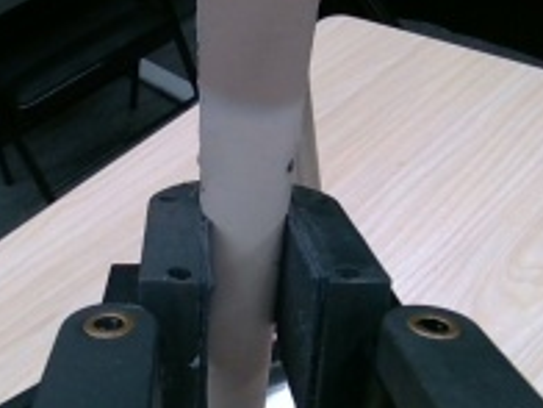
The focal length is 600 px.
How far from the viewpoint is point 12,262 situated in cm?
47.6

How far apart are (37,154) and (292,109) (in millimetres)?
1682

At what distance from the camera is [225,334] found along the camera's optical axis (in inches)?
4.00

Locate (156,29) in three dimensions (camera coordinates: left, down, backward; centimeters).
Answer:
(22.9, -34.6, -118.7)

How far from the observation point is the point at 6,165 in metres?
1.560

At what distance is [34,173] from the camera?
1209mm

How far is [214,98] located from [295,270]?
0.028 m

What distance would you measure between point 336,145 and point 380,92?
0.274 ft

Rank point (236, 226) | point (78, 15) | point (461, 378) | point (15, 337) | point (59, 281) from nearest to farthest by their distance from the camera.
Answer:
point (461, 378), point (236, 226), point (15, 337), point (59, 281), point (78, 15)

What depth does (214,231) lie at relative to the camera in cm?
9.5

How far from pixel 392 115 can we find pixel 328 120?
5.5 centimetres

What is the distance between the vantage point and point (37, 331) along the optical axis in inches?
16.63

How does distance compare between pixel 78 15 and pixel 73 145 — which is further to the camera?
pixel 73 145

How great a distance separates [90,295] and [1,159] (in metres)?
1.242

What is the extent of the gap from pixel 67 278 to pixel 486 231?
1.025 feet

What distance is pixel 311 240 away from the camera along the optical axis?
0.297 feet

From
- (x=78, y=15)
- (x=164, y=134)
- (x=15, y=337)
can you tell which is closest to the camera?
(x=15, y=337)

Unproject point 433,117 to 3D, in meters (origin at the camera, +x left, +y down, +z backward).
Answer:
(-0.138, -0.073, -0.542)

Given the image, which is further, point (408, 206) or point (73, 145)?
point (73, 145)

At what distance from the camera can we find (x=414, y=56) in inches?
24.23

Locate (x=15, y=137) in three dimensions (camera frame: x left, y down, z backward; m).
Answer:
(0.498, -0.131, -1.124)

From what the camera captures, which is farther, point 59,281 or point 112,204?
point 112,204

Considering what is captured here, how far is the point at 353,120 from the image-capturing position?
21.79 inches
